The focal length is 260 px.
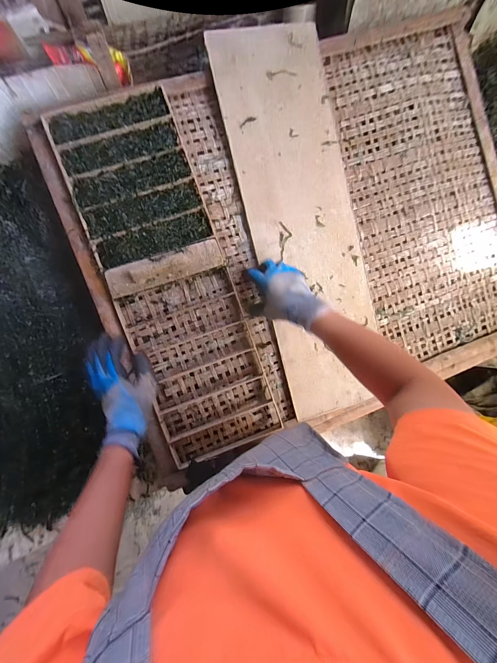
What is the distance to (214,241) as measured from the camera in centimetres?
51.4

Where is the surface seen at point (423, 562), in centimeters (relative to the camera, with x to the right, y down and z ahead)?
(10.1, 13.3, 15.0)

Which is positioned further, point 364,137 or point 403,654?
point 364,137

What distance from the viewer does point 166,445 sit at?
524 mm

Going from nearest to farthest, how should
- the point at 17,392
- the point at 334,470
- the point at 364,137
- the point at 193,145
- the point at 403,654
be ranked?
the point at 403,654 → the point at 334,470 → the point at 17,392 → the point at 193,145 → the point at 364,137

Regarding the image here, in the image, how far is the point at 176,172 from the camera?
0.510 metres

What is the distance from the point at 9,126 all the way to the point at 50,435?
62.6cm

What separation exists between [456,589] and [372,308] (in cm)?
52.5

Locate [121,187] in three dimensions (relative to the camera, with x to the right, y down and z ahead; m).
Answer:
(-0.243, -0.275, 0.498)

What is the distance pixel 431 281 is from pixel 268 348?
0.430 metres

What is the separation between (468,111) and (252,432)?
886 millimetres

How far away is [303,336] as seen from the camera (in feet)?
1.879

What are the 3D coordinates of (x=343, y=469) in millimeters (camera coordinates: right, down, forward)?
(83, 120, 227)

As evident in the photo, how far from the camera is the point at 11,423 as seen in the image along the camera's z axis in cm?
47.1

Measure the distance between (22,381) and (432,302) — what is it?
0.887m

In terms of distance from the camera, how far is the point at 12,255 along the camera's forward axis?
56.7 cm

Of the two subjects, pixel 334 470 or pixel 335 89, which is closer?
pixel 334 470

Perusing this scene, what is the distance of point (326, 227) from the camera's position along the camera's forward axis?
0.566 m

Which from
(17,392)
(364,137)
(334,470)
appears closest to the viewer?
(334,470)

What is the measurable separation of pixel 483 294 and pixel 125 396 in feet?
2.786

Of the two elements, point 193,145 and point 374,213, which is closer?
point 193,145

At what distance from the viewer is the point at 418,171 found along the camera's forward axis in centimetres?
59.7

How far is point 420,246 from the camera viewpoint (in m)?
0.619
